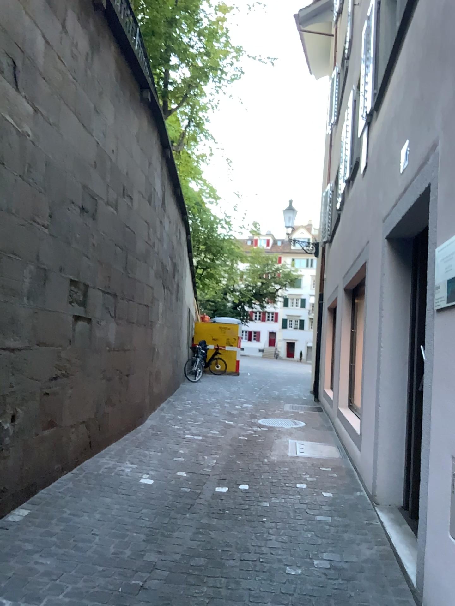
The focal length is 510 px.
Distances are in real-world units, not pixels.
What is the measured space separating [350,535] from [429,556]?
3.67ft

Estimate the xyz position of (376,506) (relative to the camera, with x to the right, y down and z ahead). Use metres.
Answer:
(1.12, 1.57, 3.77)

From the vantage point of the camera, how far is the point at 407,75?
130 inches

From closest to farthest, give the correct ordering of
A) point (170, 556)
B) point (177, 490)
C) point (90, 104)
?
point (170, 556) < point (177, 490) < point (90, 104)

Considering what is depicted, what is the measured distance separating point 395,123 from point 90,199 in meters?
2.74

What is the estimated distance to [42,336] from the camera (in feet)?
12.4

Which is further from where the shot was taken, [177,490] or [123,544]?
[177,490]

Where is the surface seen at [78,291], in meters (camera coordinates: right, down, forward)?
(-1.33, -0.05, 4.53)

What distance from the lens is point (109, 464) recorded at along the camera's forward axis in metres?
4.61

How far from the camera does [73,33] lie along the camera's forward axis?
14.0 feet

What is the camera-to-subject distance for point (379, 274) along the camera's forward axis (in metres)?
4.14

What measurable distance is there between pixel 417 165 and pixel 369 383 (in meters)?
2.11

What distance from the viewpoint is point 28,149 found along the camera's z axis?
11.3ft

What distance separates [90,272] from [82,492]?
6.58ft

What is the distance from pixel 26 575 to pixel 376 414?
2.70m

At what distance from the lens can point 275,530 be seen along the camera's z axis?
330 centimetres

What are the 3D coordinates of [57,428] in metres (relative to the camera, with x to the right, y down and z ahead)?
(-1.35, 1.05, 4.03)

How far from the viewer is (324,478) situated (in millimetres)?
4586

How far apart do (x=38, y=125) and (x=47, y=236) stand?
2.67 feet

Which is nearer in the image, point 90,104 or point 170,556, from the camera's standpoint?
point 170,556

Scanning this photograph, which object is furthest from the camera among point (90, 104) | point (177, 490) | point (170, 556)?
point (90, 104)

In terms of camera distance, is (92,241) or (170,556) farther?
(92,241)

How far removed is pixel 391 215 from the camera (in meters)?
3.56
